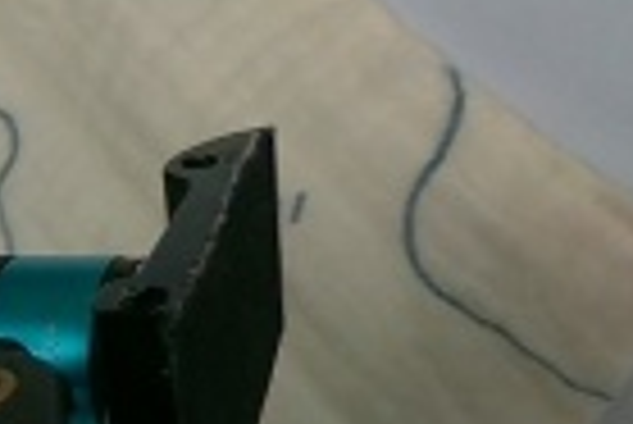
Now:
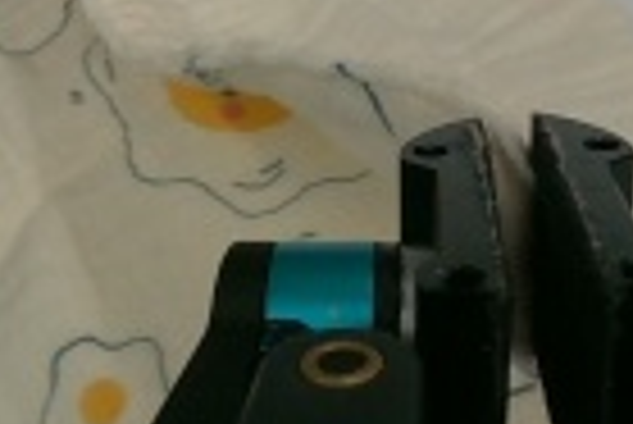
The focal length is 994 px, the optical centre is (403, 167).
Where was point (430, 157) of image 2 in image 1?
on the gripper
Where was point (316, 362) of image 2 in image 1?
on the gripper
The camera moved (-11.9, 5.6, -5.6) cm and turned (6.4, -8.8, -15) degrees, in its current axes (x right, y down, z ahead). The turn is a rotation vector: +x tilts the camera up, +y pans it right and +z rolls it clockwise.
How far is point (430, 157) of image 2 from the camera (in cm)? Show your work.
In image 1: it moves with the camera, so can't triangulate
Depth ≈ 10.1 cm
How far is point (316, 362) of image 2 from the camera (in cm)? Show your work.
In image 1: it moves with the camera, so can't triangulate
Depth ≈ 7.0 cm
